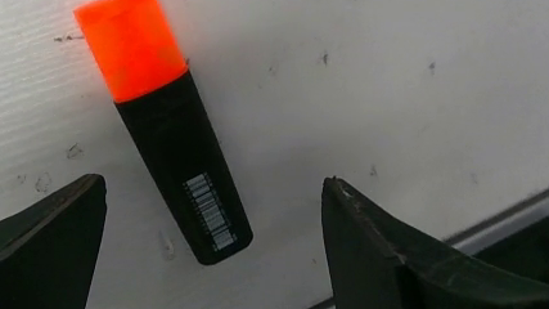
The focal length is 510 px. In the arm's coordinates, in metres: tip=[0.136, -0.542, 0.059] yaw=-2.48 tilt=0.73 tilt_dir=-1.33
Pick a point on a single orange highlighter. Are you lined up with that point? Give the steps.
Single orange highlighter: pixel (165, 119)
Going straight down, the gripper lands at: (185, 160)
Error right in the picture ≈ -0.007 m
Error up in the picture ≈ 0.016 m
Picture right, in the arm's axes = (cos(yaw), sin(yaw)) = (cos(-2.48), sin(-2.48)) = (-0.789, -0.614)
Picture up, in the arm's axes = (-sin(yaw), cos(yaw)) = (0.614, -0.789)
Move = error right * picture right + error up * picture up = -0.007 * (-0.789, -0.614) + 0.016 * (0.614, -0.789) = (0.015, -0.008) m
Target = tip + move = (0.136, -0.542) + (0.015, -0.008) = (0.151, -0.550) m
Length of the move = sqrt(0.015^2 + (-0.008)^2) = 0.017 m
Lined up (within 0.02 m)? 0.017 < 0.02, so yes
